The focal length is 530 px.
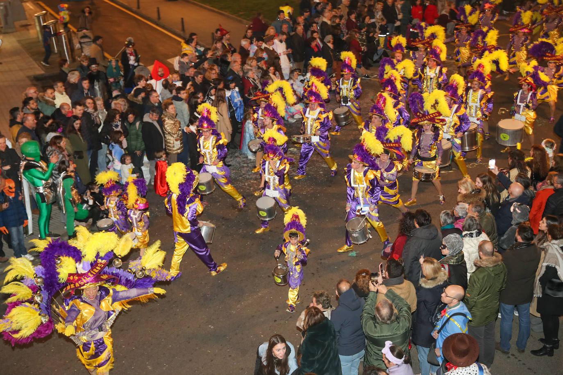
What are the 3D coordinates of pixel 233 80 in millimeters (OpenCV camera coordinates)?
(-1181, -2640, 13086)

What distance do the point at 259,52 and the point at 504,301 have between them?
9.85m

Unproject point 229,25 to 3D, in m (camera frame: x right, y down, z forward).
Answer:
(-2.43, -7.57, 24.78)

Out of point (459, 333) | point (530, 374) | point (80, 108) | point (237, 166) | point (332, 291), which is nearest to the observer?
point (459, 333)

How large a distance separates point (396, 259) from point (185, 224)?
3427 mm

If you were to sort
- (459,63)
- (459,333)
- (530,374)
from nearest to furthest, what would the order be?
1. (459,333)
2. (530,374)
3. (459,63)

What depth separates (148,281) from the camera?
6848mm

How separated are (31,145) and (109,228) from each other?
2084 mm

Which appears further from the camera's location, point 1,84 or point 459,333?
point 1,84

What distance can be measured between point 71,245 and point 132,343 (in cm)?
220

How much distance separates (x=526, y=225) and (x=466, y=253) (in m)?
0.85

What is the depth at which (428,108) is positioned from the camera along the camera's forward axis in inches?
449

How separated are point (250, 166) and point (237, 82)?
2122 mm

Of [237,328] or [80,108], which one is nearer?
[237,328]

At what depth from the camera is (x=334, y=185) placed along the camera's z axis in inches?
470

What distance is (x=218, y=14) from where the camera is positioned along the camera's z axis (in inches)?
1056

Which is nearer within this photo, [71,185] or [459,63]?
[71,185]

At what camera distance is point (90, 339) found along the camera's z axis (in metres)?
6.61

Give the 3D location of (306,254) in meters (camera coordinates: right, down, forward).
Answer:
(0.38, 1.01, 8.01)

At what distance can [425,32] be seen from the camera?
16.6 m

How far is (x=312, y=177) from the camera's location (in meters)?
12.3

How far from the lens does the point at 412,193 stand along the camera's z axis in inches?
440

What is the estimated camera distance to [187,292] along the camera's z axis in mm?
8969
